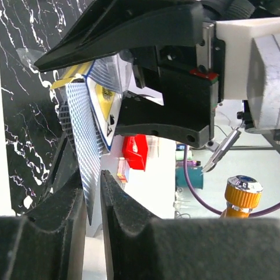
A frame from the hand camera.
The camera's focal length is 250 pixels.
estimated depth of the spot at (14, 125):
33.4 centimetres
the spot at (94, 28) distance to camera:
18.5 centimetres
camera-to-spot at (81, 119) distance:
15.0 centimetres
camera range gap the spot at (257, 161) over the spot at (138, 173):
205.0 centimetres
